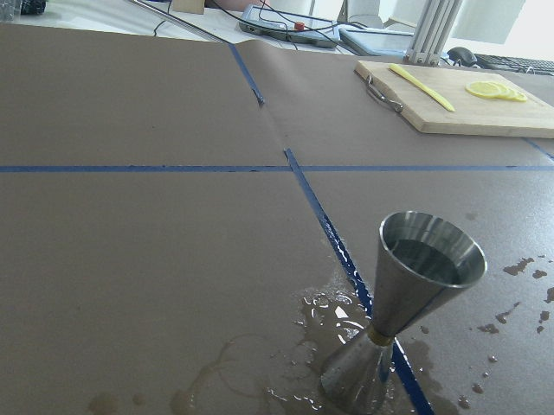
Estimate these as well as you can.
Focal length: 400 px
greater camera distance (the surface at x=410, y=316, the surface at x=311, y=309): surface at x=311, y=309
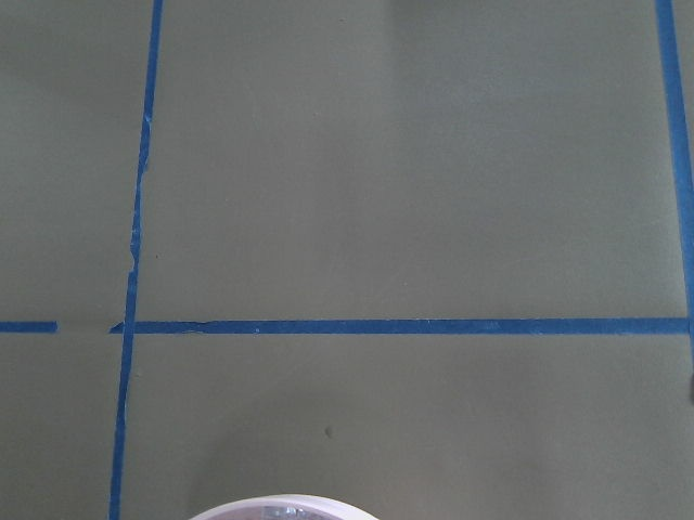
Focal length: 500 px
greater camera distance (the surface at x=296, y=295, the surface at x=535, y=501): surface at x=296, y=295
